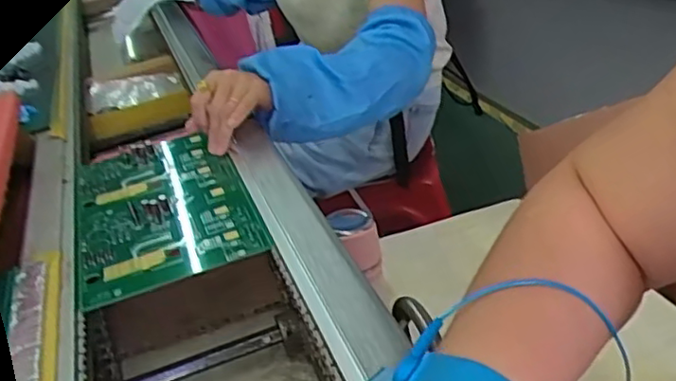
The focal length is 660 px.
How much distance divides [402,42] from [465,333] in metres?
0.593

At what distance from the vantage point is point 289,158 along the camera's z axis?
1102 millimetres

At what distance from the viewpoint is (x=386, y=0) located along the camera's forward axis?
0.887 meters

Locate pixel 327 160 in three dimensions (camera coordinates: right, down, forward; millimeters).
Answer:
(-19, -51, 1120)

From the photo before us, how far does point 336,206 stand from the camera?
47.80 inches

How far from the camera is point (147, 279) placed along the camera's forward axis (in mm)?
537

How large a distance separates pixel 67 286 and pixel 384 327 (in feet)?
0.884

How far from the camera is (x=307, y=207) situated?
564 mm

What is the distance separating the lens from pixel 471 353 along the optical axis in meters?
0.313

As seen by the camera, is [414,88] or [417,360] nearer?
[417,360]

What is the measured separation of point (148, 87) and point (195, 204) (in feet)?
2.164

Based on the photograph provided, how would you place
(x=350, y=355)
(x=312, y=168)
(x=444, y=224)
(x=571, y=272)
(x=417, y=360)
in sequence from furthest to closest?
(x=312, y=168)
(x=444, y=224)
(x=350, y=355)
(x=571, y=272)
(x=417, y=360)

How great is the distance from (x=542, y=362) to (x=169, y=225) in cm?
38.9

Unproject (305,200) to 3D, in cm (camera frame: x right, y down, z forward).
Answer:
(-2.9, 0.9, 57.8)

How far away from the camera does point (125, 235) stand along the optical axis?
23.94 inches

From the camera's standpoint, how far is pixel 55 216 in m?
0.633

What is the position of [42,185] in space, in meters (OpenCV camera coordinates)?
(-0.311, -0.005, 0.689)

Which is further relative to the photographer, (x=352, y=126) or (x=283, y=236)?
(x=352, y=126)

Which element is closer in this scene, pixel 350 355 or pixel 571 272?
pixel 571 272

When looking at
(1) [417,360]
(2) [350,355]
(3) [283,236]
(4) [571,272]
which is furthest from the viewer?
(3) [283,236]

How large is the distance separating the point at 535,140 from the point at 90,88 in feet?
2.672

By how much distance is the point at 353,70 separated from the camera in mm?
787

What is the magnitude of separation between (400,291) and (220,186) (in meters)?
0.268
